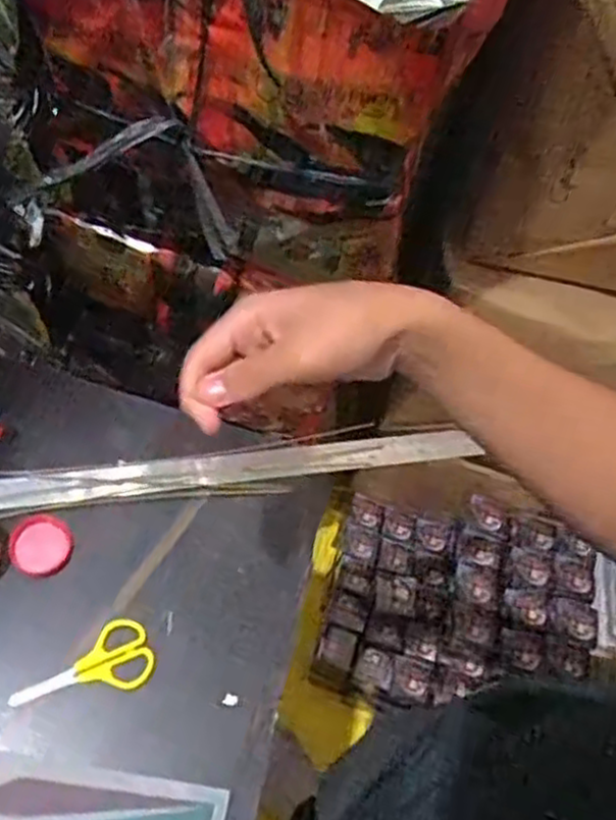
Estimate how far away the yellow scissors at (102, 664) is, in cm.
61.5
